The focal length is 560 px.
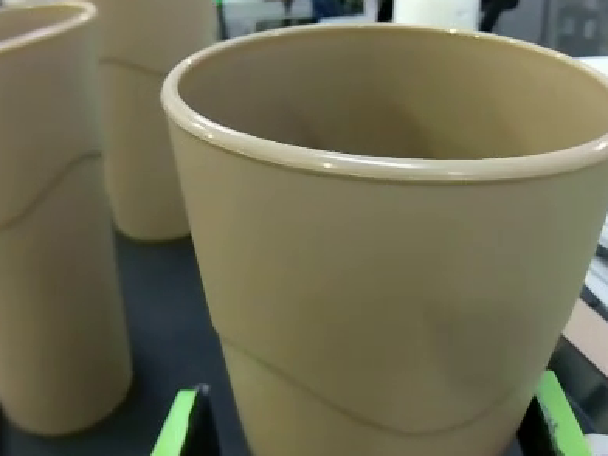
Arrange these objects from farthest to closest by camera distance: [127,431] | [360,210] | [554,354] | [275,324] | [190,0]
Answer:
[190,0] > [554,354] > [127,431] > [275,324] > [360,210]

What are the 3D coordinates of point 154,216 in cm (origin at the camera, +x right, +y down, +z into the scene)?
(-8.7, -0.6, 32.3)

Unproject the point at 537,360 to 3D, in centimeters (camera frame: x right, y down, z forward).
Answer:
(3.9, 2.3, 8.8)

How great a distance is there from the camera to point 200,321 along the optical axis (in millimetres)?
273

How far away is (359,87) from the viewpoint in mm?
121

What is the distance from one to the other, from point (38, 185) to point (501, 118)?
0.423 feet

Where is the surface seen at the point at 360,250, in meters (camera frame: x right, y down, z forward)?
(0.007, 0.003, 0.067)

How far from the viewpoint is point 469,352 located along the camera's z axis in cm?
7.8

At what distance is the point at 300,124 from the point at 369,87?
0.058 ft

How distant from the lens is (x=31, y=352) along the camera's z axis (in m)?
0.182

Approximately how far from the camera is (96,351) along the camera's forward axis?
0.204 m

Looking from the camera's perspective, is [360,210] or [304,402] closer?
[360,210]

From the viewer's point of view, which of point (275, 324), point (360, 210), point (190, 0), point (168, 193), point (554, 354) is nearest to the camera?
point (360, 210)

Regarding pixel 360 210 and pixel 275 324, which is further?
pixel 275 324

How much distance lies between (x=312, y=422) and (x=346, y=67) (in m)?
0.073

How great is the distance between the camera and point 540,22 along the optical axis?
11.411ft

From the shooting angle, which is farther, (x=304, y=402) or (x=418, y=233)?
(x=304, y=402)

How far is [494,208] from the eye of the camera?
6.2 cm

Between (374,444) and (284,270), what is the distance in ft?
0.134

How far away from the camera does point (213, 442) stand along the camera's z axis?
0.422ft

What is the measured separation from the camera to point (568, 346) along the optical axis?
238 mm

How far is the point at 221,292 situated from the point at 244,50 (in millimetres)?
48

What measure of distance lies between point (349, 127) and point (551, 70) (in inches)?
1.82
